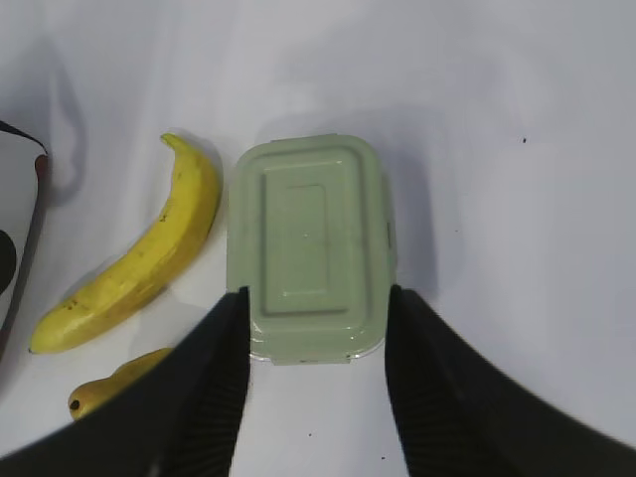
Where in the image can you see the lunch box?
(306, 244)

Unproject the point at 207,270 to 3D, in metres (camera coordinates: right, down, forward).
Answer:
(-0.087, 0.039, 0.376)

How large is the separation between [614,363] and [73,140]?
452 millimetres

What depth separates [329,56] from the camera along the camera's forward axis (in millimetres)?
412

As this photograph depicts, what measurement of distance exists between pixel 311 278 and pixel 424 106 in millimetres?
173

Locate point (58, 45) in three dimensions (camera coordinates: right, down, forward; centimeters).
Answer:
(-25.4, -17.0, 47.6)

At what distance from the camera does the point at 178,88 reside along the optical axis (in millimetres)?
433

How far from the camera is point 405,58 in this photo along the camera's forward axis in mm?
396

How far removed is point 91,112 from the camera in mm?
443

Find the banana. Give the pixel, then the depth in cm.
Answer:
(139, 268), 34.6 cm

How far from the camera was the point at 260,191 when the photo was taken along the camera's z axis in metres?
0.319

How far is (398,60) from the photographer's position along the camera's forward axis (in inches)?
15.64

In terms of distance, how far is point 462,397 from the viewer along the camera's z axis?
2.91 inches

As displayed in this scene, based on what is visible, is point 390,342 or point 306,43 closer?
point 390,342

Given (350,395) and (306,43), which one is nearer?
(350,395)

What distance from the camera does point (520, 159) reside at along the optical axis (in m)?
0.352

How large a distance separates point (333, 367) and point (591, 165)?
227mm

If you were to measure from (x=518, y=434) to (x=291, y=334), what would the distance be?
0.764ft

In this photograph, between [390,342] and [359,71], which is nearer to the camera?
[390,342]
